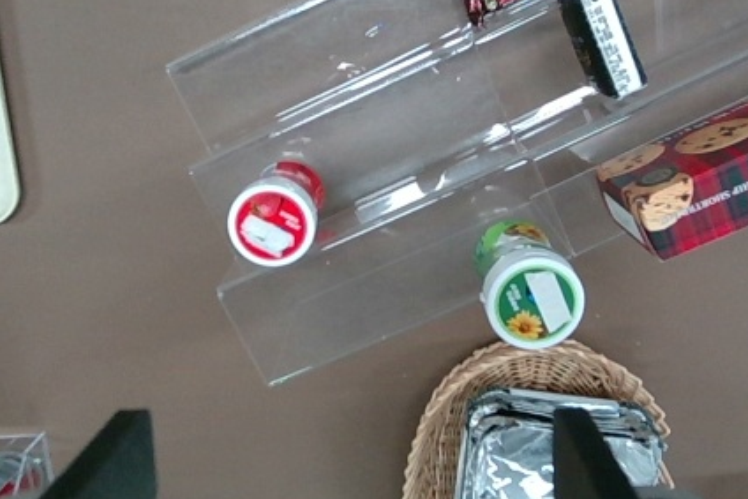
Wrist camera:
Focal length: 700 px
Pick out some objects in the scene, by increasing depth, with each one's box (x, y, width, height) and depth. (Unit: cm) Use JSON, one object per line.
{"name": "green-lidded white container", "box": [475, 220, 111, 129], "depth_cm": 36.6}
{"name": "red-labeled white container", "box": [228, 160, 97, 106], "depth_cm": 41.3}

